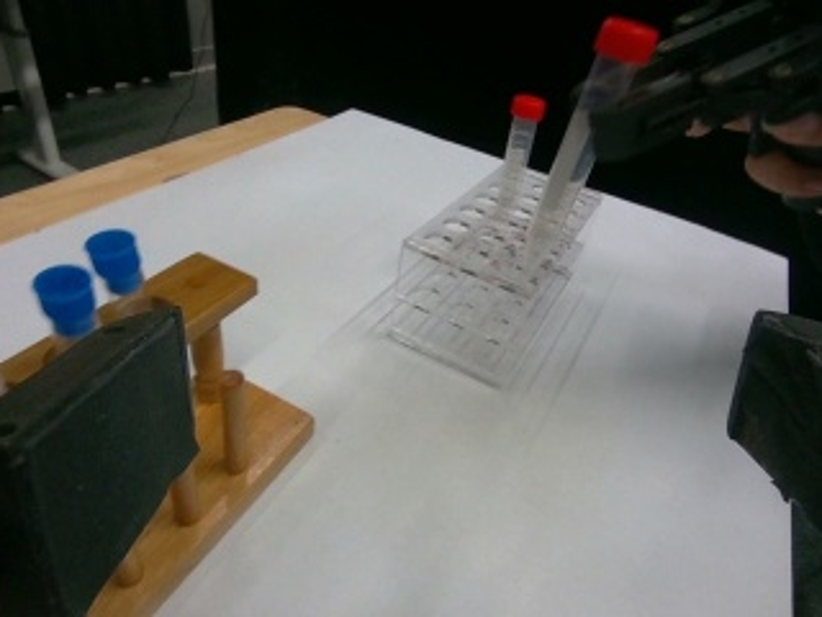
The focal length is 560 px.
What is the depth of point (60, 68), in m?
2.00
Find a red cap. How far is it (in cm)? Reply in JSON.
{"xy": [625, 42], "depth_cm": 21.1}
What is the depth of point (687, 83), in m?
0.22
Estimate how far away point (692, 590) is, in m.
0.25
